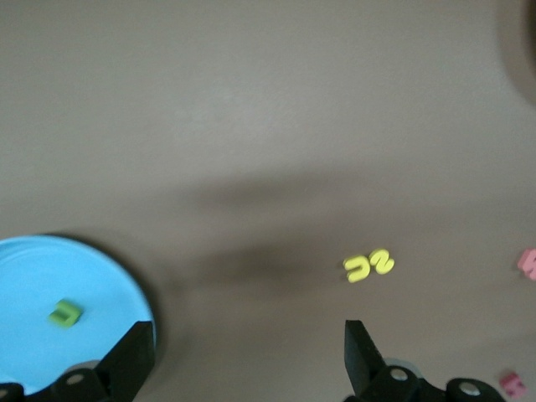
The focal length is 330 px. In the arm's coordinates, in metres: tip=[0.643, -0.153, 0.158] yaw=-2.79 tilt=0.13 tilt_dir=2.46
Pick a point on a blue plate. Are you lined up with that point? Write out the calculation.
Blue plate: at (45, 270)
Where the gripper would land: (248, 234)
Gap right in the picture ~ -0.194 m
Gap up in the picture ~ -0.024 m
Picture right, in the arm's axes = (cos(yaw), sin(yaw)) = (cos(-2.79), sin(-2.79)) = (-0.939, -0.344)
Picture up, in the arm's axes = (-sin(yaw), cos(yaw)) = (0.344, -0.939)
Move = gap right * picture right + gap up * picture up = -0.194 * (-0.939, -0.344) + (-0.024) * (0.344, -0.939) = (0.174, 0.089) m
Target = tip + move = (0.643, -0.153) + (0.174, 0.089) = (0.817, -0.064) m
Distance to move = sqrt(0.174**2 + 0.089**2) = 0.195 m
Lined up (within 0.02 m)? 0.195 >= 0.02, so no
